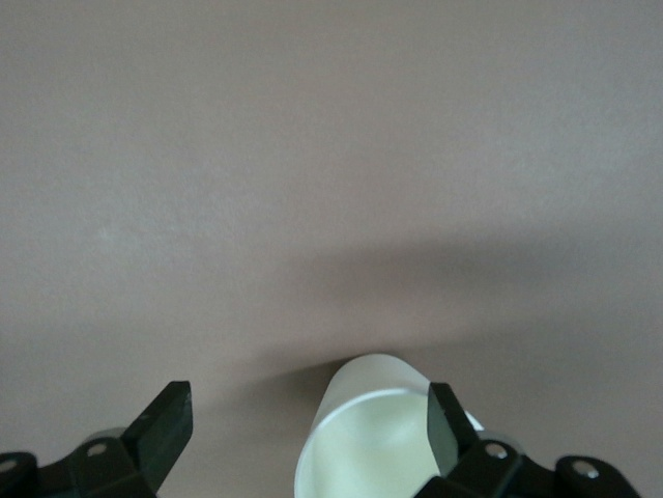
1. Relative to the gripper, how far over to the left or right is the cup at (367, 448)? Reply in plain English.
Measured left/right from the fingertips, the cup at (367, 448) sits 1.1 in to the right.
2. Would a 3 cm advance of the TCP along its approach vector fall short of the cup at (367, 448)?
Yes.
